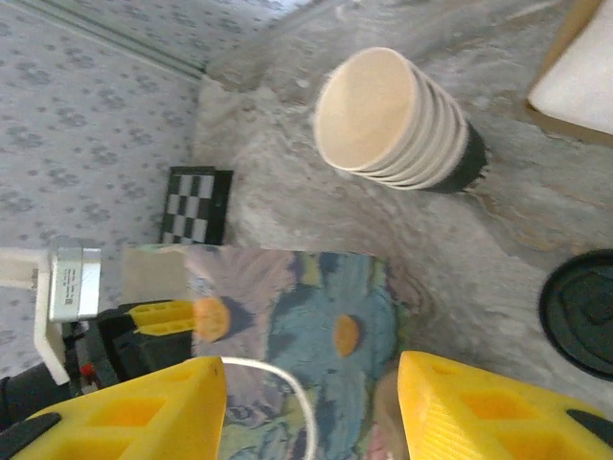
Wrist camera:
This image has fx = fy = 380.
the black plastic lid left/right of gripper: Right
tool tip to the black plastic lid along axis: 13.8 cm
